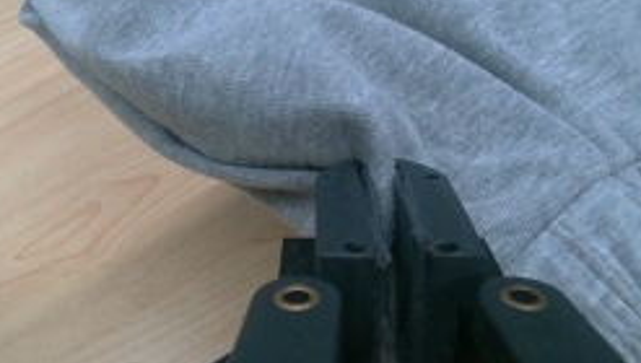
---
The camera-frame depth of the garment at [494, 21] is 13.0 centimeters.
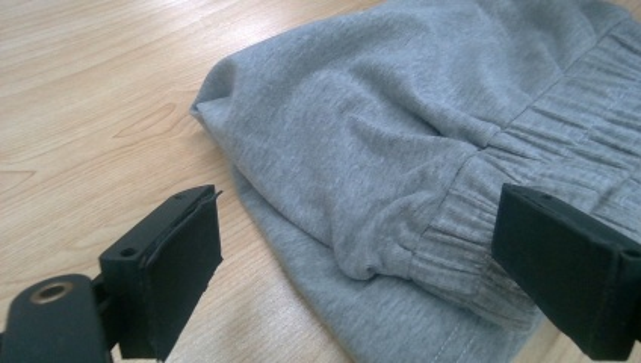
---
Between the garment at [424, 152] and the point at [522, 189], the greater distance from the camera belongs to the garment at [424, 152].
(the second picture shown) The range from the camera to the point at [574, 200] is 9.1 centimeters.
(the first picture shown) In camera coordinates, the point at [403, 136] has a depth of 11.1 centimeters.
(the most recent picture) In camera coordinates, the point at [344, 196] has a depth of 13.6 centimeters.
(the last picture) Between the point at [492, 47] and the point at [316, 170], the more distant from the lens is the point at [492, 47].
